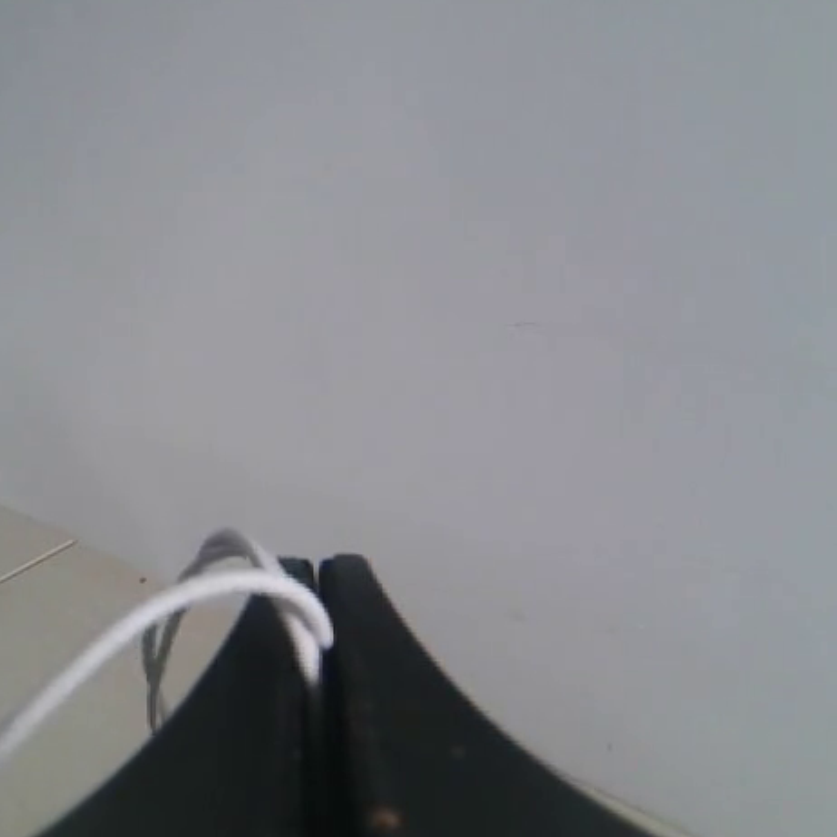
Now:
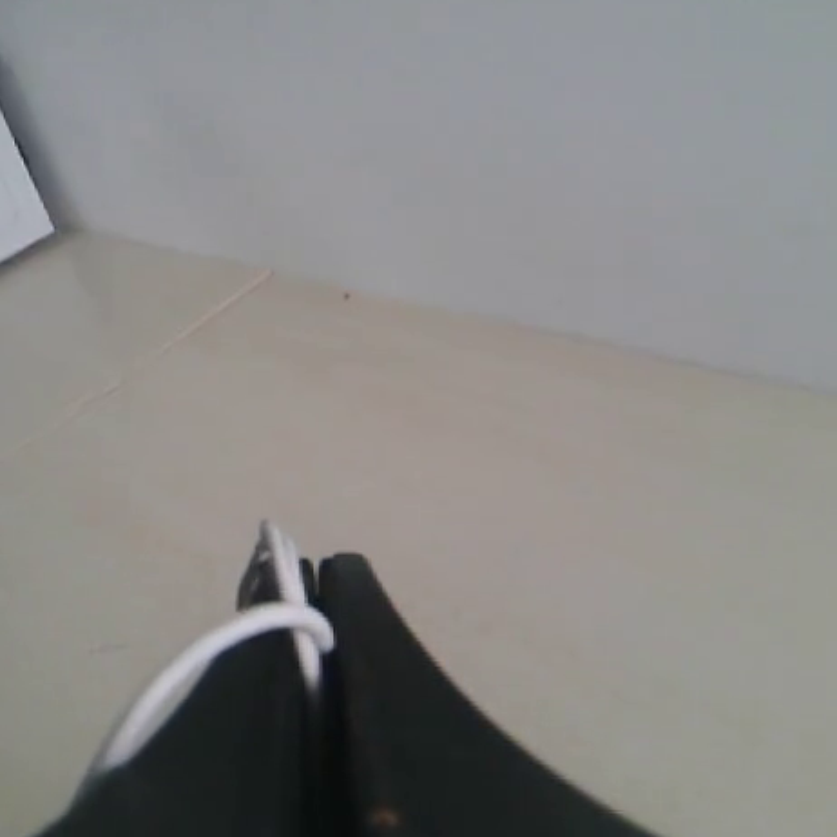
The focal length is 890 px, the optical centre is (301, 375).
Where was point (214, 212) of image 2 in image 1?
[31, 474]
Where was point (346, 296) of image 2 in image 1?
[142, 579]
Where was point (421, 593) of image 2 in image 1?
out of view
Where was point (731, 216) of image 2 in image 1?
[467, 588]
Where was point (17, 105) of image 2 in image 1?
out of view
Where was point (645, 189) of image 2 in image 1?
[405, 550]
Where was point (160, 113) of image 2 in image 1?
[1, 376]
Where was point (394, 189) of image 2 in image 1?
[202, 496]
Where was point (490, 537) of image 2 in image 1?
out of view
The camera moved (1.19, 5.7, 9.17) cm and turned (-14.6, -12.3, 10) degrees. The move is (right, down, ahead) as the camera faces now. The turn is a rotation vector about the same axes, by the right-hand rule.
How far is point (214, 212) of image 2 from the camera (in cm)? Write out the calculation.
In image 1: (31, 474)
Lens distortion: small
Corrected for the turn = (31, 474) rotated by (14.6, 12.3, -10) degrees = (231, 274)
Shift in y = 274 - 212 = 62 px
Pixels from centre = 274 - 375 = -101 px
Depth = (focal length · move down - pixels from centre · move ahead) / shift = (890 · 5.7 - (-101) · 9.17) / 62 = (5073 - (-926.17)) / 62 = 5999.17 / 62 = 96.8 cm
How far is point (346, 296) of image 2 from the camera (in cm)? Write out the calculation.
In image 1: (142, 579)
Lens distortion: small
Corrected for the turn = (142, 579) rotated by (14.6, 12.3, -10) degrees = (353, 355)
Shift in y = 355 - 296 = 59 px
Pixels from centre = 355 - 375 = -20 px
Depth = (focal length · move down - pixels from centre · move ahead) / shift = (890 · 5.7 - (-20) · 9.17) / 59 = (5073 - (-183.4)) / 59 = 5256.4 / 59 = 89.1 cm
